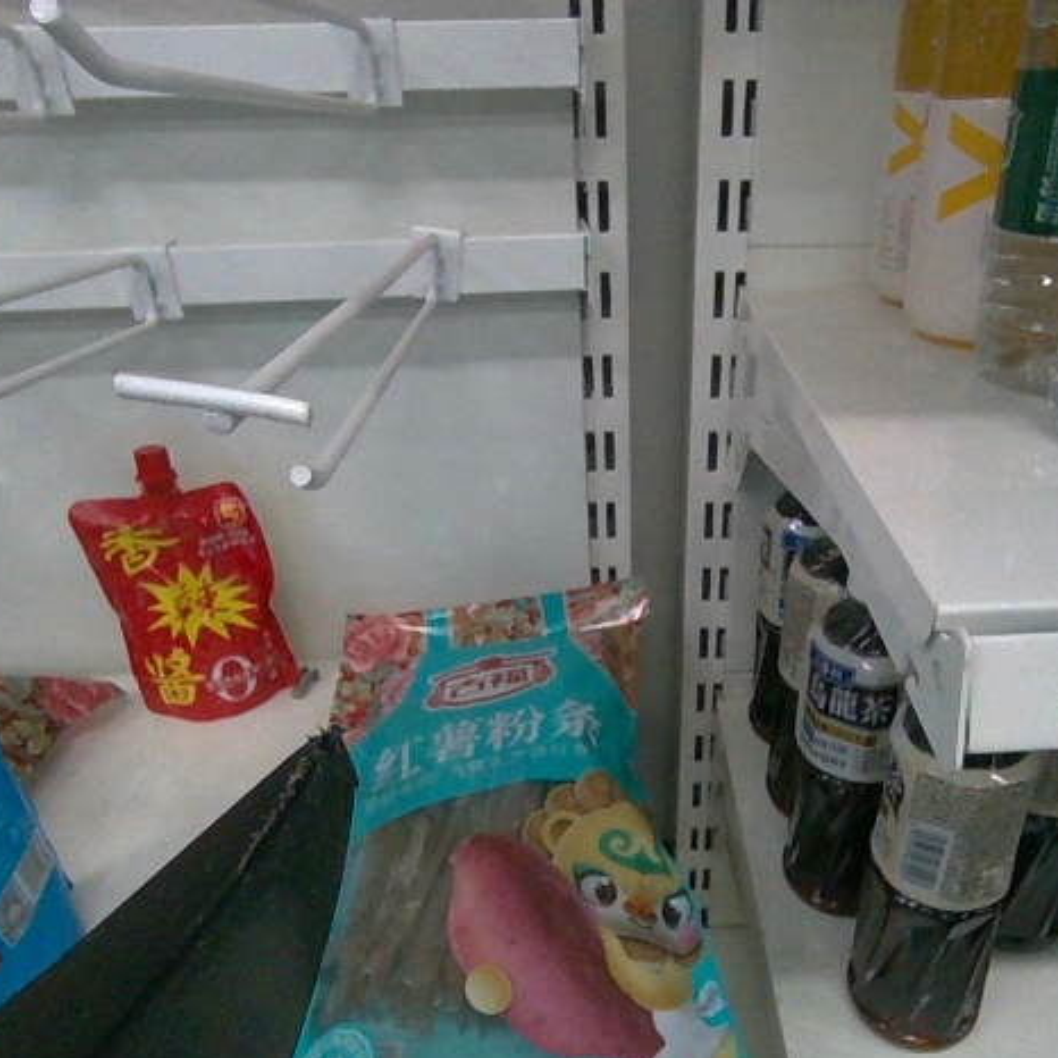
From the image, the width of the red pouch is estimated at 9.6 cm.
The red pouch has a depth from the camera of 53.5 cm.
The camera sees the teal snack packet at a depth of 40.4 cm.
